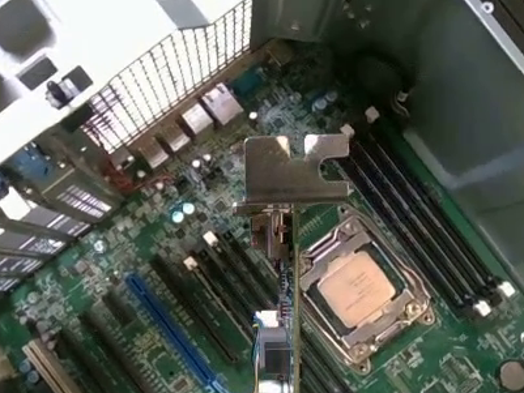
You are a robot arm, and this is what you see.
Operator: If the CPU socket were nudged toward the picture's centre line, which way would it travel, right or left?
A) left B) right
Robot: A) left
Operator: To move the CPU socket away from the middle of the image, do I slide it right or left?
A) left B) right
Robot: B) right
